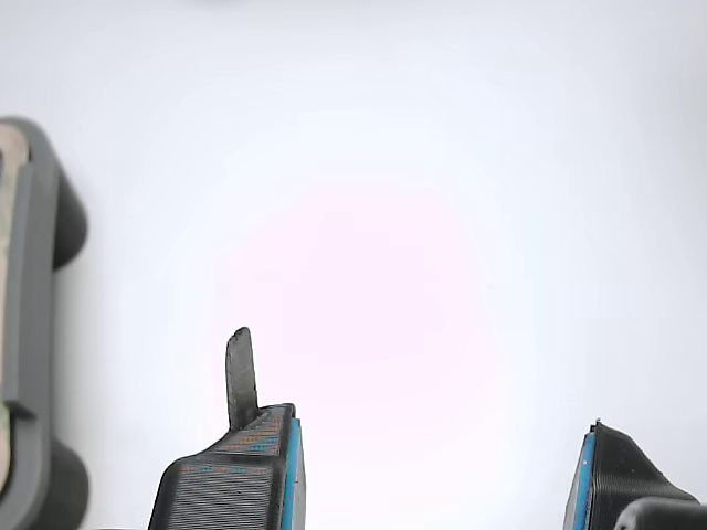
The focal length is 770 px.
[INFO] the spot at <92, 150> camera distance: 33 cm.
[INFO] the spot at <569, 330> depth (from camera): 30 cm.
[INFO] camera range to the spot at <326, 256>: 31 cm.
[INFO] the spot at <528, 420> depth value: 28 cm.
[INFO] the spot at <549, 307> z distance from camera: 30 cm.
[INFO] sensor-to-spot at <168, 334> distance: 30 cm.
